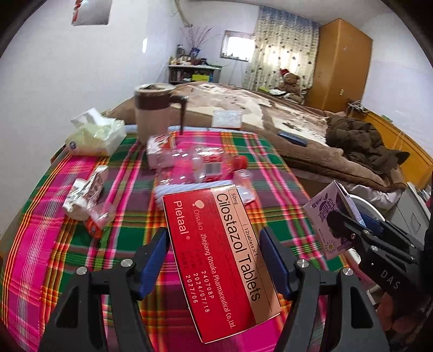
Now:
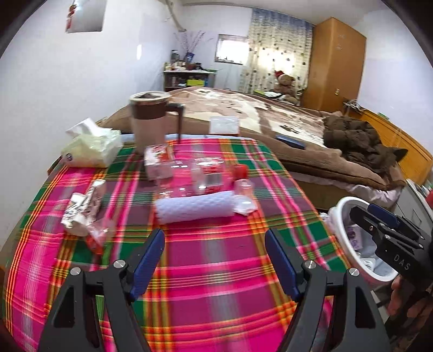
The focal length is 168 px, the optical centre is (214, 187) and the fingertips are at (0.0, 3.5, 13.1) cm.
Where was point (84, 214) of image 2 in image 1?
[85, 197]
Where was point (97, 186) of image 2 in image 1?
[99, 172]
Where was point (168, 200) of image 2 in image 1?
[168, 187]
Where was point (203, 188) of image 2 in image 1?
[202, 177]
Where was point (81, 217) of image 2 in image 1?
[82, 200]
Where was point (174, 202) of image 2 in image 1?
[174, 188]
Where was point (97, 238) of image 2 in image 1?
[97, 221]
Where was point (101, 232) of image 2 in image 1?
[101, 217]
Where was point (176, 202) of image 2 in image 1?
[176, 189]
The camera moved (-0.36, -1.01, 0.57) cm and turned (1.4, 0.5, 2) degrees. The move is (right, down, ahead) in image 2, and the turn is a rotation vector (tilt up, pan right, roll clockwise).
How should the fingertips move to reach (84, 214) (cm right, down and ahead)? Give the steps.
Same point in image 1: (85, 197)
Lens distortion: too large to triangulate
Depth: about 16.4 cm
Right of the camera: about -16.6 cm
Down from the camera: about 3.3 cm
Offset = (right, down, depth) - fingertips = (-16.6, 3.3, 16.4) - (0.0, 3.5, 13.1) = (-16.6, -0.2, 3.3) cm
Between the fingers? no
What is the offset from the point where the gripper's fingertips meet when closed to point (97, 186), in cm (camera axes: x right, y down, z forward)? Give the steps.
Same point in image 1: (99, 172)
Lens distortion: too large to triangulate
Depth: about 19.5 cm
Right of the camera: about -16.6 cm
Down from the camera: about -0.1 cm
Offset = (right, down, depth) - fingertips = (-16.6, -0.1, 19.5) - (0.0, 3.5, 13.1) = (-16.6, -3.6, 6.4) cm
Between the fingers? no
